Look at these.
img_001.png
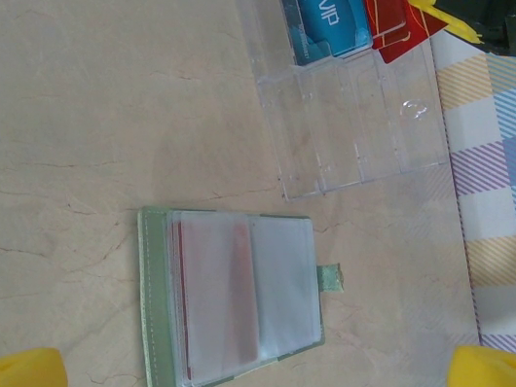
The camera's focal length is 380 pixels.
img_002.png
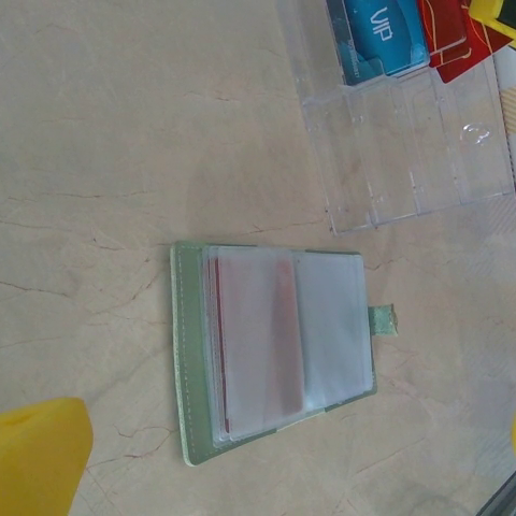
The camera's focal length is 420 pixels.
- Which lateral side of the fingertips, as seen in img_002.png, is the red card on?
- right
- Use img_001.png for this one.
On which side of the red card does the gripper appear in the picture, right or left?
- left
